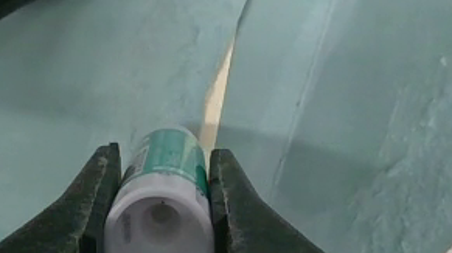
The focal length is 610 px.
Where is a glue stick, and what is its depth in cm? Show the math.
Location: (159, 224)
Edges: (107, 214), (208, 214)
Apparent size = 208 - 107 = 101 px
Actual size ~ 1.8 cm
Depth = focal length * actual size / apparent size = 610 * 1.8 / 101 = 10.9 cm
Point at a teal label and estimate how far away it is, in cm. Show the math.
Location: (170, 151)
Edges: (136, 154), (204, 164)
Apparent size = sqrt((204 - 136)**2 + (164 - 154)**2) = 69 px
Actual size ~ 1.5 cm
Depth = focal length * actual size / apparent size = 610 * 1.5 / 69 = 13.3 cm
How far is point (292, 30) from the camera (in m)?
0.186
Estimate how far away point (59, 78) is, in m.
0.197
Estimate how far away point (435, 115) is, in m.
0.160
